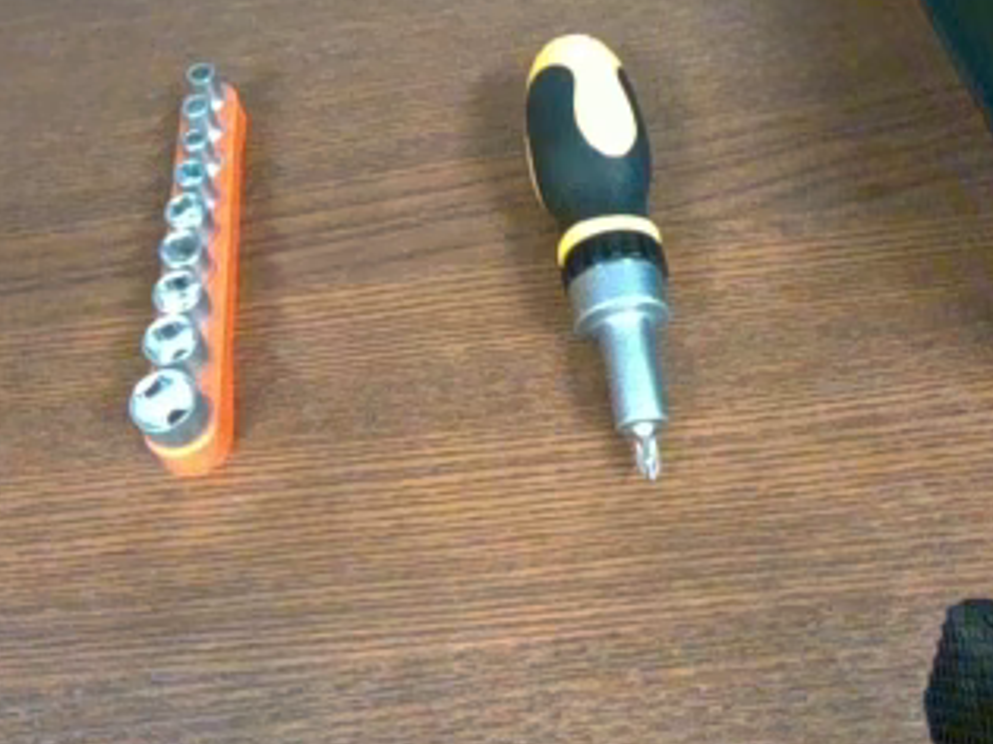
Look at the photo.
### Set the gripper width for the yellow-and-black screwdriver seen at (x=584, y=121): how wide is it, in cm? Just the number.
2.4

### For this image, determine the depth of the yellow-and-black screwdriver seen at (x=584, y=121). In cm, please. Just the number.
24.8

